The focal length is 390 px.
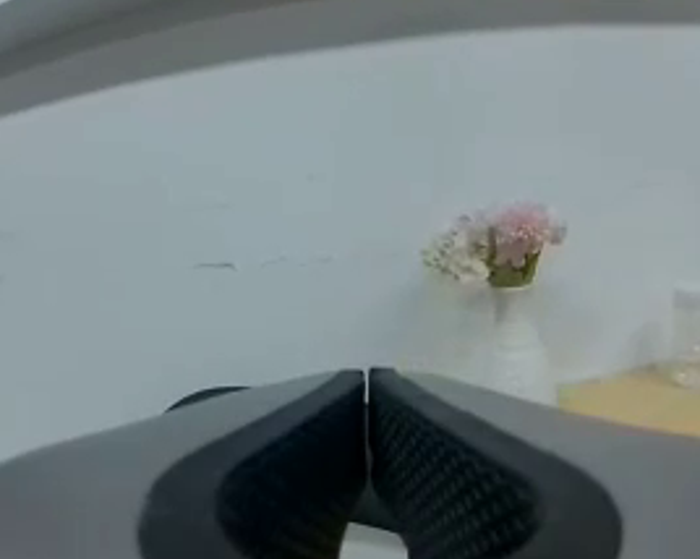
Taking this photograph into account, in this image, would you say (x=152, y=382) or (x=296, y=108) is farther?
(x=152, y=382)

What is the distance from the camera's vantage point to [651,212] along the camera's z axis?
0.533 m

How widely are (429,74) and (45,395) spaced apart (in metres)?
0.990

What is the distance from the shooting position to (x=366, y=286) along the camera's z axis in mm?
610

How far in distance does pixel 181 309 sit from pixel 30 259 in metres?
0.382

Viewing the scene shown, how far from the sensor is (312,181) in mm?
593

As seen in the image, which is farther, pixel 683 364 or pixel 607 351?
pixel 607 351

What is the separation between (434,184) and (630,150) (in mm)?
326

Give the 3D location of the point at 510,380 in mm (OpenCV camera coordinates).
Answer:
(195, 130, 477)

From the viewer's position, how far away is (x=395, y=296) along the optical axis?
1.990ft

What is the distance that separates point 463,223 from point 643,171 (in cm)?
33.9

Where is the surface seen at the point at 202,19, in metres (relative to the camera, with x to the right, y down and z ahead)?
(-0.269, -0.447, 0.569)

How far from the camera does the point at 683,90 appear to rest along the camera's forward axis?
48.6 centimetres

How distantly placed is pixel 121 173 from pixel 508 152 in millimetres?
664

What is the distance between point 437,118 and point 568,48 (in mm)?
251

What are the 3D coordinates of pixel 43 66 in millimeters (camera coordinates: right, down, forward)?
(-664, -414, 629)

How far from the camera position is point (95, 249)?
2.193ft

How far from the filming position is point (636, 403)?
506 mm

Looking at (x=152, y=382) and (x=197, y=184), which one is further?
(x=152, y=382)

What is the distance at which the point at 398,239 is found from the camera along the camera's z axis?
0.591m

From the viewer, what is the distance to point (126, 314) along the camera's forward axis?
2.226ft
